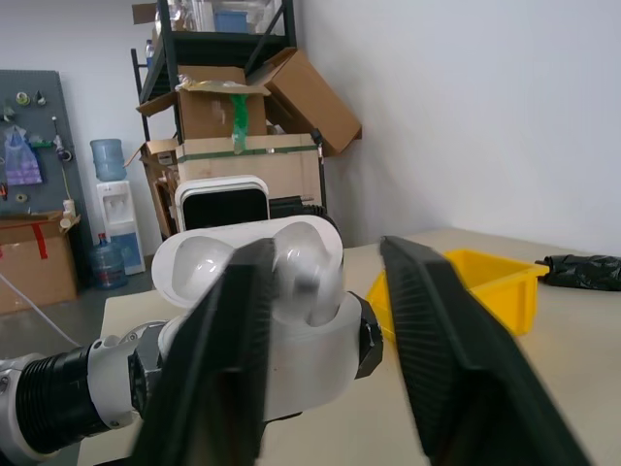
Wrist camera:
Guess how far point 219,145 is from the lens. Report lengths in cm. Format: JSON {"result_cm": 103.8}
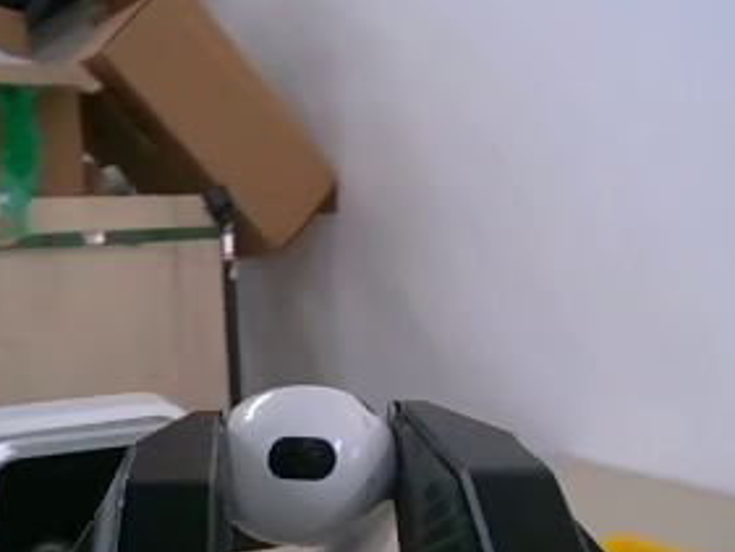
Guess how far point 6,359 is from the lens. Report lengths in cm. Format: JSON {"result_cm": 102.0}
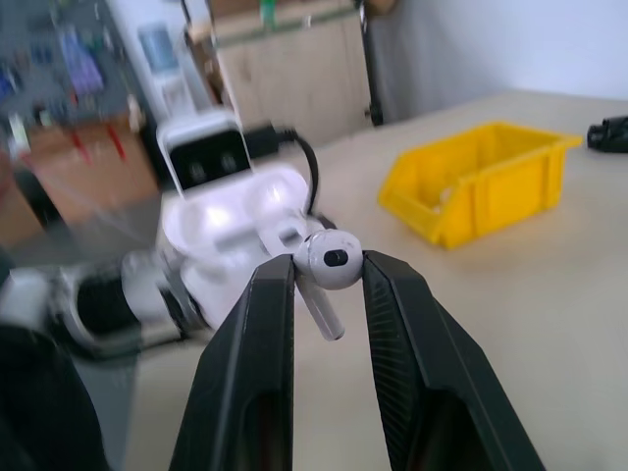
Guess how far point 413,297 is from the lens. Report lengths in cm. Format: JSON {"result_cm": 7.3}
